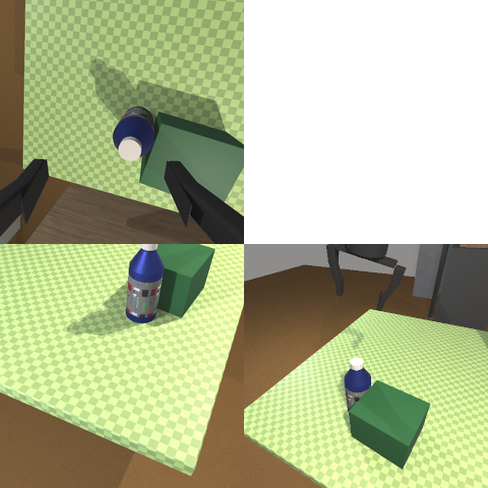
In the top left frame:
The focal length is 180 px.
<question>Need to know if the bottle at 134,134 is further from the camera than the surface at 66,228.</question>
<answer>no</answer>
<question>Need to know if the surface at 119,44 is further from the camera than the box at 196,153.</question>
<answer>yes</answer>
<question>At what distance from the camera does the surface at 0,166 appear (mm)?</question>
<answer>Maybe 1436 mm.</answer>
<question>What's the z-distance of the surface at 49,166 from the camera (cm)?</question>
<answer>Approximately 45.9 cm.</answer>
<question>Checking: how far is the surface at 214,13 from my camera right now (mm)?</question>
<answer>329 mm, roughly.</answer>
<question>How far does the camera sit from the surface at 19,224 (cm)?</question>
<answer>Approximately 155.0 cm.</answer>
